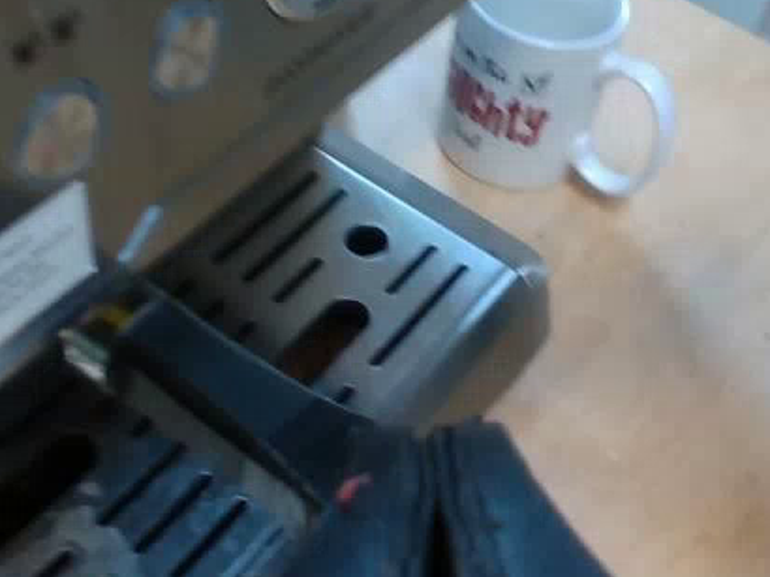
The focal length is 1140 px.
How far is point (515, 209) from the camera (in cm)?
57.6
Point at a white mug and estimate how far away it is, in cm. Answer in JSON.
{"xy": [539, 68], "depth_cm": 52.3}
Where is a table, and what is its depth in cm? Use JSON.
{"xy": [765, 341], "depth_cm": 53.8}
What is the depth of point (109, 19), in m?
0.182
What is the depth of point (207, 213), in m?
0.247
